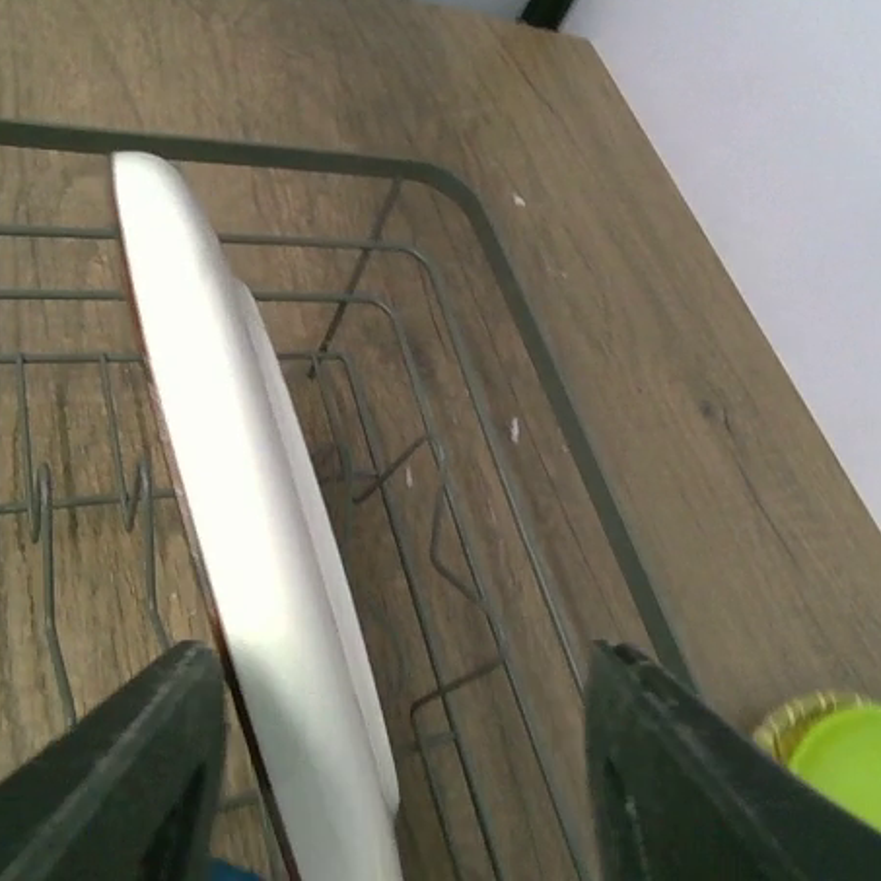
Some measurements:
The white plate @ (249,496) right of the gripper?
no

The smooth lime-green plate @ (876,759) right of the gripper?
yes

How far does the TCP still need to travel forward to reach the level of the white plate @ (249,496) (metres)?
That'd be 0.021 m.

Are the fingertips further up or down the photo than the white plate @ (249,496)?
In the photo, the fingertips appear further down.

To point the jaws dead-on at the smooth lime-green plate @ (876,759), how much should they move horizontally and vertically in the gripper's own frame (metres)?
Shift 0.214 m right and 0.214 m down.

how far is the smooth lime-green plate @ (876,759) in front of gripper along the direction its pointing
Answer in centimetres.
Approximately 17.3 cm.

